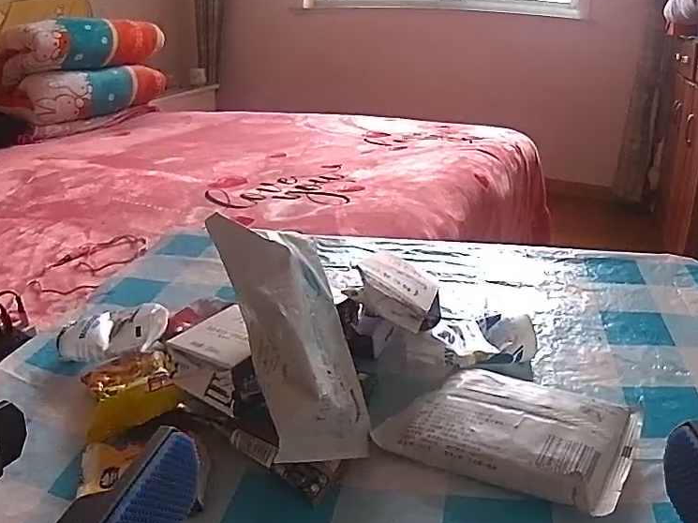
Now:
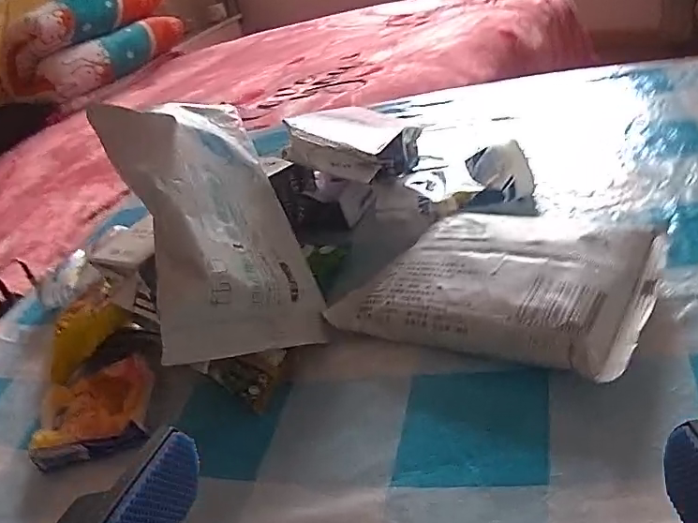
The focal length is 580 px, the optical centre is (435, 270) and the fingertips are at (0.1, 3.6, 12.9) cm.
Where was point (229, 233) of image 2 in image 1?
[323, 360]
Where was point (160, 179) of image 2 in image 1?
[283, 305]
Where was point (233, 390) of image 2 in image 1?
[296, 485]
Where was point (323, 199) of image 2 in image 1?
[360, 331]
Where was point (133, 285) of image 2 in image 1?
[207, 377]
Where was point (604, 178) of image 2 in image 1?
[587, 355]
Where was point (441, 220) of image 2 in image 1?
[462, 372]
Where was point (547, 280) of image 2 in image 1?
[557, 438]
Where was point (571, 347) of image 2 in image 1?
[575, 489]
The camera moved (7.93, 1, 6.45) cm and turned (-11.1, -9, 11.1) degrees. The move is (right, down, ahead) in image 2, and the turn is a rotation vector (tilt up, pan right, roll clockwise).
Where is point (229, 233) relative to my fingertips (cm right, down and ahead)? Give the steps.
Match in image 1: (323, 360)
Lens distortion: small
Without the rotation = (323, 360) rotated by (11.1, 9, -11.1) degrees = (424, 257)
Shift in x = 424 - 229 = 195 px
Pixels from centre = 424 - 435 = -11 px
Depth = (focal length × move right - pixels from centre × move ahead) / shift = (580 × 7.93 - (-11) × 6.45) / 195 = (4599.4 - (-70.95)) / 195 = 4670.35 / 195 = 24.0 cm
Right of the camera ≈ -8.9 cm
Down from the camera ≈ -1.6 cm
From the fingertips = (right, down, depth) - fingertips = (-8.9, -1.6, 24.0) - (0.1, 3.6, 12.9) = (-9.0, -5.2, 11.1) cm
If I closed now, would that point be between the fingertips? no
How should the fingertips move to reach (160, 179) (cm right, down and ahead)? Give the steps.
Match in image 1: (283, 305)
Lens distortion: too large to triangulate
Estimated depth ≈ 20.8 cm
Right of the camera ≈ -10.8 cm
Down from the camera ≈ -3.6 cm
From the fingertips = (right, down, depth) - fingertips = (-10.8, -3.6, 20.8) - (0.1, 3.6, 12.9) = (-10.9, -7.2, 7.9) cm
If I closed now, would that point be between the fingertips? no
